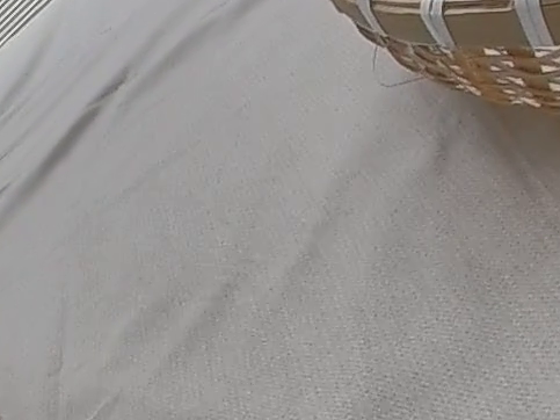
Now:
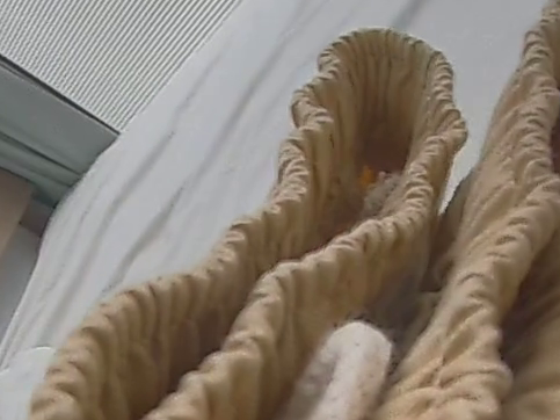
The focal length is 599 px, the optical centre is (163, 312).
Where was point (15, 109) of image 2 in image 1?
out of view
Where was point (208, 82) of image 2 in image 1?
out of view
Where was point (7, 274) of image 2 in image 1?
out of view
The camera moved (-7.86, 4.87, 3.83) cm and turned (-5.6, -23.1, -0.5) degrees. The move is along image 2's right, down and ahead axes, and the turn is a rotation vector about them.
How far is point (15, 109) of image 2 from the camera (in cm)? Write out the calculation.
Same point in image 1: out of view, so can't triangulate
Depth ≈ 139.1 cm
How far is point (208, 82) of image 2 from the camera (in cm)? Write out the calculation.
Same point in image 1: out of view, so can't triangulate
Depth ≈ 92.7 cm
